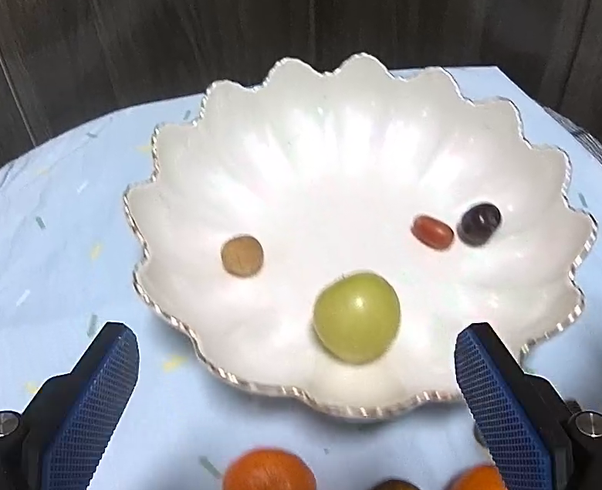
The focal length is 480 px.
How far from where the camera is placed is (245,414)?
253 mm

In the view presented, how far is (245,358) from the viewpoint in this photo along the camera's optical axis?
0.800ft

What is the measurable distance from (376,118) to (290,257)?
0.452 ft

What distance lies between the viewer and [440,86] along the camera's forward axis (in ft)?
1.140

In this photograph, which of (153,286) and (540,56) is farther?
(540,56)

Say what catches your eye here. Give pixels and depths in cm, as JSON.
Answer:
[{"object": "red oval fruit", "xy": [434, 233], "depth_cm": 31.0}, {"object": "white scalloped bowl", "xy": [225, 133], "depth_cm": 33.8}, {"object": "small tan fruit", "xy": [242, 256], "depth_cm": 29.2}, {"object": "green fruit", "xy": [356, 316], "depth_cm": 24.1}]

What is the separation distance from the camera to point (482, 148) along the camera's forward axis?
0.335m

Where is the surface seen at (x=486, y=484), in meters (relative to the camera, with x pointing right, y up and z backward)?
(0.085, -0.112, -0.187)

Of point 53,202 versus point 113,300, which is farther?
point 53,202

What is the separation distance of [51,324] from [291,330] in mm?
160

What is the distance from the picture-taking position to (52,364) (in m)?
0.265

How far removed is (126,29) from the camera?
0.453 meters

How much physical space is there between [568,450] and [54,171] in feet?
1.383

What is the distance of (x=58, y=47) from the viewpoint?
0.406 meters

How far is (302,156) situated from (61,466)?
1.042 ft

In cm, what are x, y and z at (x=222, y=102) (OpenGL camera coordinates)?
(-5.8, 10.5, -33.6)

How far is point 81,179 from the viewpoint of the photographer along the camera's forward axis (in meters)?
0.372
